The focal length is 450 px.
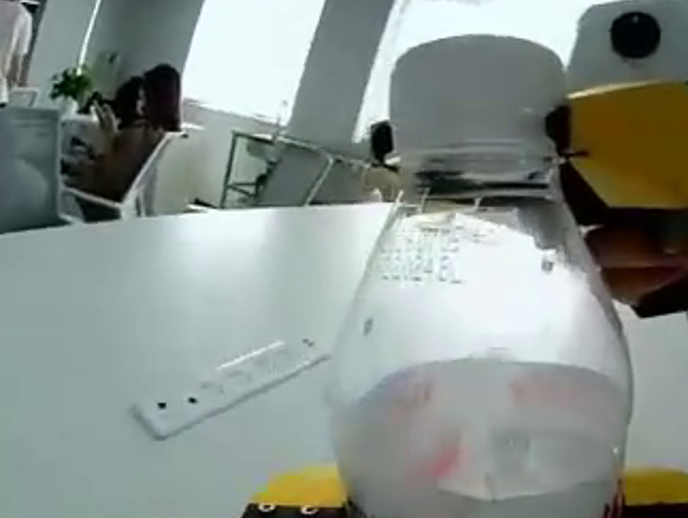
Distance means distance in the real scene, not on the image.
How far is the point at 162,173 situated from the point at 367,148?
1635 millimetres

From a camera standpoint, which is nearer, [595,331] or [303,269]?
[595,331]

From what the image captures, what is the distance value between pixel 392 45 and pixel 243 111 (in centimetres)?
146.2

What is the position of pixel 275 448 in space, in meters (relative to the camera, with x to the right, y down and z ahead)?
(-0.071, 0.167, 0.381)

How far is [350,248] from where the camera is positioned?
105.3 centimetres

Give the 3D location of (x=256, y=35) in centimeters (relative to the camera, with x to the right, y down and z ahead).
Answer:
(-88.2, -189.9, 355.0)

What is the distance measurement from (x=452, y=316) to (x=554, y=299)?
0.055 feet

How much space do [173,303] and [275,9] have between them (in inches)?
140.37

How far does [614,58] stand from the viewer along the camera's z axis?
5.76 inches

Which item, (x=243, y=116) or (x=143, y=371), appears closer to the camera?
(x=143, y=371)

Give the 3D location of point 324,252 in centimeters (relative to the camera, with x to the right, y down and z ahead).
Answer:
(-4.2, -1.4, 98.1)

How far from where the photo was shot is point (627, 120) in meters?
0.064

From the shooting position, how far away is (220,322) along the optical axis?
0.585 m

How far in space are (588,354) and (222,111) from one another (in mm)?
4042

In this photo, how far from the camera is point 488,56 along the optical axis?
0.208 feet

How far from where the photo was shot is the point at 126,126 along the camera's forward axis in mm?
1873

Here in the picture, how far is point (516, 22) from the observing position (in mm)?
2315

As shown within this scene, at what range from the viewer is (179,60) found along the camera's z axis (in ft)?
13.668

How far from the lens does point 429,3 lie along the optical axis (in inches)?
103.82

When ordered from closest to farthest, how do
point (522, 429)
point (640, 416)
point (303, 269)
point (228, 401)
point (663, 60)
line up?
1. point (522, 429)
2. point (663, 60)
3. point (228, 401)
4. point (640, 416)
5. point (303, 269)

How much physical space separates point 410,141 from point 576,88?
0.135 m

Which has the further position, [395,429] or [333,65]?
[333,65]

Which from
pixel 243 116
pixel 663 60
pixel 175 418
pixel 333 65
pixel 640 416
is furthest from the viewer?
pixel 243 116
